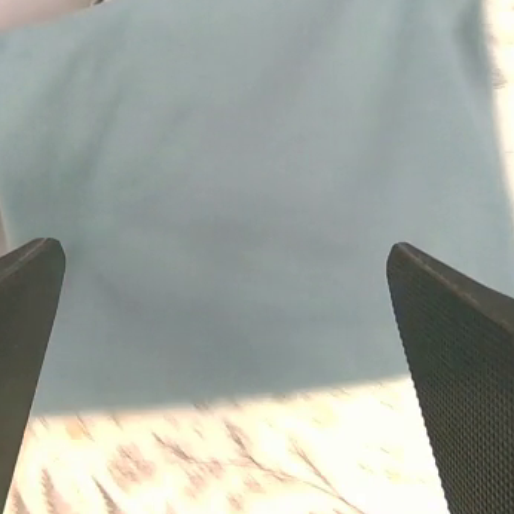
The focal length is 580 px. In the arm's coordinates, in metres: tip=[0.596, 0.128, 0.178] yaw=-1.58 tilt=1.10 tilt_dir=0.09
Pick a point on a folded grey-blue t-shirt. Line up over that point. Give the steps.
Folded grey-blue t-shirt: pixel (238, 134)
Going straight down, the gripper lands at: (284, 281)
Offset right in the image ≈ -0.023 m
Offset up in the image ≈ 0.078 m
Image right, in the arm's axes = (cos(yaw), sin(yaw)) = (cos(-1.58), sin(-1.58)) = (-0.009, -1.000)
Image up, in the arm's axes = (-sin(yaw), cos(yaw)) = (1.000, -0.009)
Move = offset right × image right + offset up × image up = -0.023 × (-0.009, -1.000) + 0.078 × (1.000, -0.009) = (0.078, 0.022) m
New position = tip + move = (0.596, 0.128) + (0.078, 0.022) = (0.674, 0.150) m
Length of the move = √(0.078² + 0.022²) = 0.081 m
Lined up already (within 0.02 m)? 0.081 ≥ 0.02, so no
